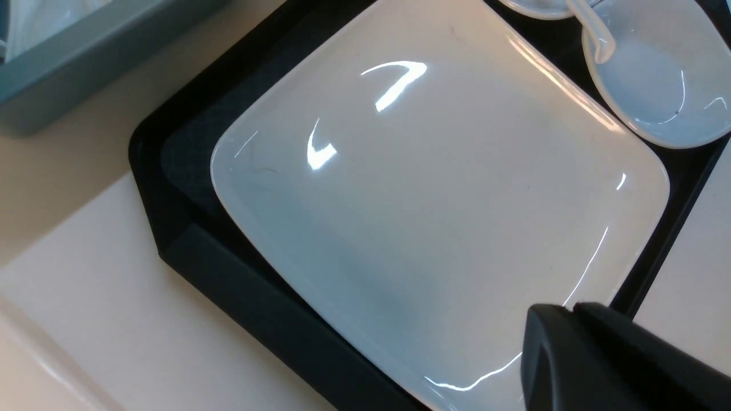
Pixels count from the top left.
camera to the spot at <137, 394> distance pls
Reply in plain English.
That's 0.261 meters.
which of the spot at <320, 327> and the spot at <369, 66> does the camera see from farther away
Reply in plain English.
The spot at <369, 66> sits farther back.
At what distance from the camera does the spot at <83, 341> appear? Reply in plain English.
The depth is 0.263 meters.
How far back from the lens is the spot at <428, 265>? Reply in plain English.
Depth: 0.310 meters.
depth from camera for the spot at <135, 210>
Reply in plain English.
It's 0.288 meters away.
The spot at <232, 92> is how far from the camera? Reply in plain English.
Roughly 0.321 meters from the viewpoint.
How far is the spot at <232, 92> located from the spot at <428, 265>? Reply in plain English.
It comes to 0.161 meters.
What's the straight distance from the spot at <135, 210> over to the spot at <369, 66>? Reply in plain English.
They're about 0.171 meters apart.
